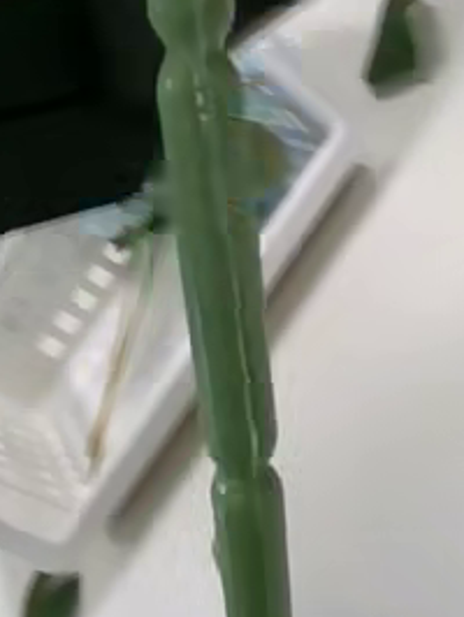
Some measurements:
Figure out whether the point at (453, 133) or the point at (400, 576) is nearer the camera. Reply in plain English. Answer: The point at (400, 576) is closer to the camera.
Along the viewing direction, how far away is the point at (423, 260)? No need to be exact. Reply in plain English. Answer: Somewhere near 510mm.
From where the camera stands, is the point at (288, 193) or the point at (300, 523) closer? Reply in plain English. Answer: The point at (300, 523), it seems.
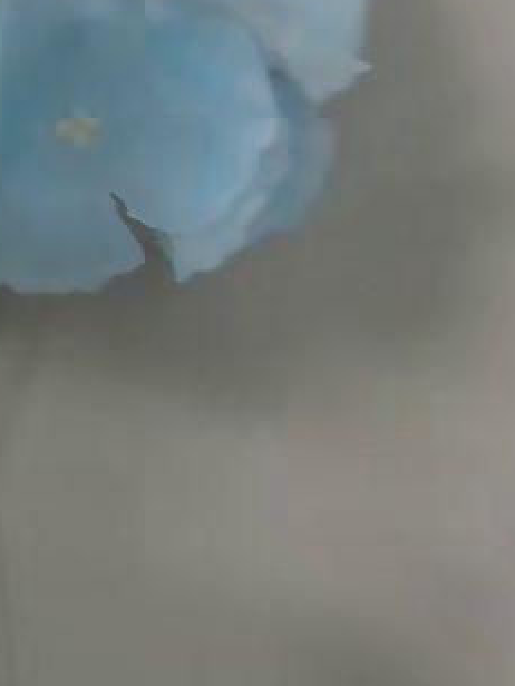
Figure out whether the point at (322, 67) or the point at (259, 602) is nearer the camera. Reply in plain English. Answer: The point at (322, 67) is closer to the camera.
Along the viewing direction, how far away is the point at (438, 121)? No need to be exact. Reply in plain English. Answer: Somewhere near 148mm.
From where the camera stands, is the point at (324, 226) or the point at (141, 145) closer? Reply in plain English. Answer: The point at (141, 145), it seems.
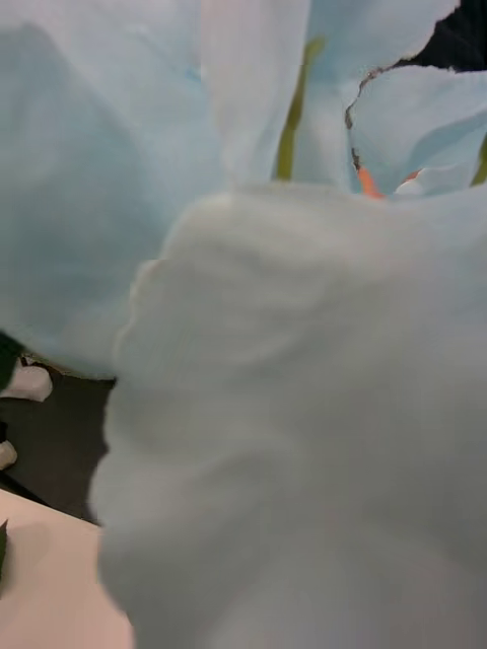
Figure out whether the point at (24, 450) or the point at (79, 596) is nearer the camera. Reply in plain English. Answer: The point at (79, 596) is closer to the camera.
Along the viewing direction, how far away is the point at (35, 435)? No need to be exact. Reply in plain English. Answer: Somewhere near 1961mm.
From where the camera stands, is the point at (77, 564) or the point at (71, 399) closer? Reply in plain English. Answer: The point at (77, 564), it seems.
